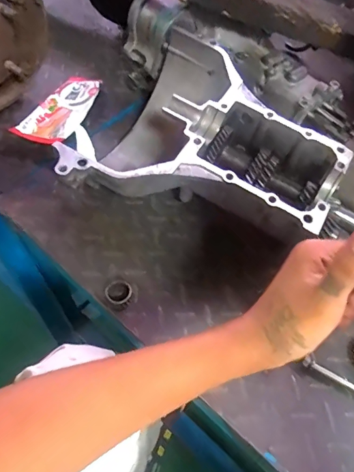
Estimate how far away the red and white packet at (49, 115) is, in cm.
66.7
